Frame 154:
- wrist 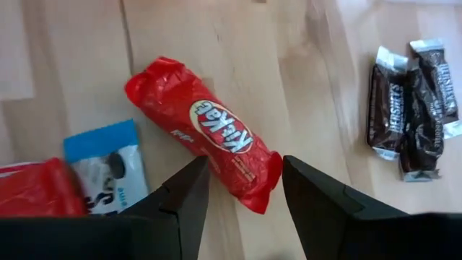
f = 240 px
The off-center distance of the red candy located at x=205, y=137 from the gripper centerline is 0.02 metres left.
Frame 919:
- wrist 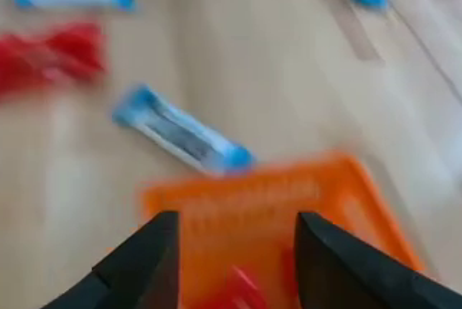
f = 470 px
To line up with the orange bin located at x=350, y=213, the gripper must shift right.
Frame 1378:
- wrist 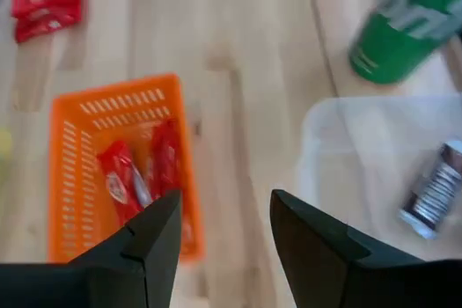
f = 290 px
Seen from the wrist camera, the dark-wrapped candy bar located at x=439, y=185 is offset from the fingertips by 0.18 metres right.
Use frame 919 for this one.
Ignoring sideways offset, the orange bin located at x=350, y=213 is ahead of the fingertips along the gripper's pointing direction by 0.12 metres.
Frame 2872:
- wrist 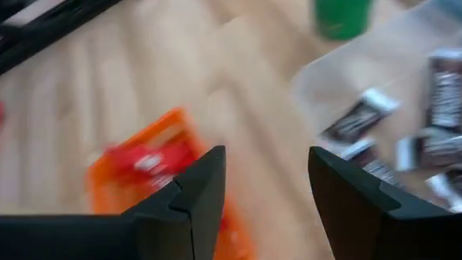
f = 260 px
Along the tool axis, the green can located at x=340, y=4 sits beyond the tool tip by 0.17 metres.
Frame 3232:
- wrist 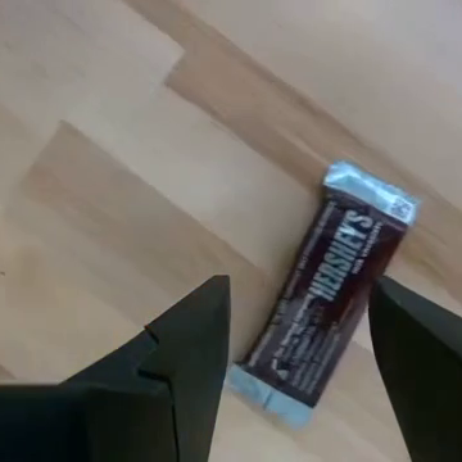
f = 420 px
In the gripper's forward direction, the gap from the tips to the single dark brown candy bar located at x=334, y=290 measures 0.03 metres.
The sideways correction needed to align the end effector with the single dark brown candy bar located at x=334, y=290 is 0.01 metres right.
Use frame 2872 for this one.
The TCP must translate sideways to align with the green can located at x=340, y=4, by 0.07 metres right.
